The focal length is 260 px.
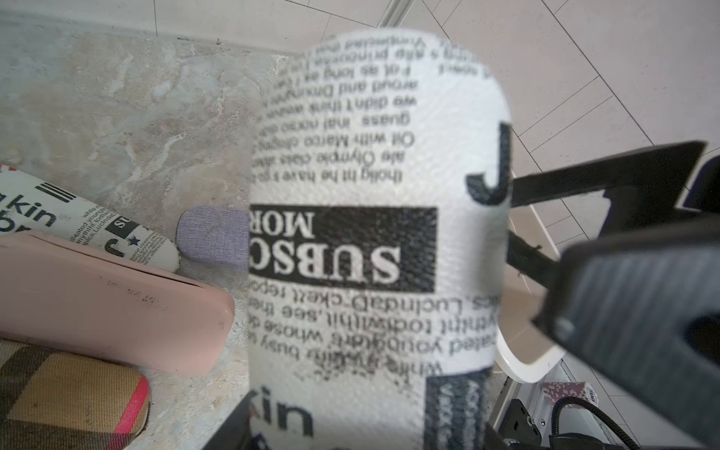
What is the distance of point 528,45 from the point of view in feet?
1.57

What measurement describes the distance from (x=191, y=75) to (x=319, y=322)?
0.45m

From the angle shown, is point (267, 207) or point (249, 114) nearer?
point (267, 207)

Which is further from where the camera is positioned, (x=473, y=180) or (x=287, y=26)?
(x=287, y=26)

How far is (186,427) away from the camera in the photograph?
21.2 cm

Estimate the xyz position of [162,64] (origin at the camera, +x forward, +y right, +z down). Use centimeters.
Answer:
(35.5, -27.1, -20.6)

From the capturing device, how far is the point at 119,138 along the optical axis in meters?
0.28

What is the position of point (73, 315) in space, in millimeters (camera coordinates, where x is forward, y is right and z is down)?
(178, -210, 62)

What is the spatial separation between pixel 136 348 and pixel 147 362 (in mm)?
14

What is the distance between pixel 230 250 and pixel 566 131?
1.863 feet

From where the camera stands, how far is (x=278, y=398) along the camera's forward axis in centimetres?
5.9

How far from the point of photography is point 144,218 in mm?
264

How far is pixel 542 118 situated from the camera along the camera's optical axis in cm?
49.0

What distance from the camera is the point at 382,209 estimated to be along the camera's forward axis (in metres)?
0.06

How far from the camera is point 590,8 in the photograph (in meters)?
0.42

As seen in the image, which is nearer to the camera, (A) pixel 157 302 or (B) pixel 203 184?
(A) pixel 157 302

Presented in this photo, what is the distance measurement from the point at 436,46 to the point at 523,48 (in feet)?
1.85

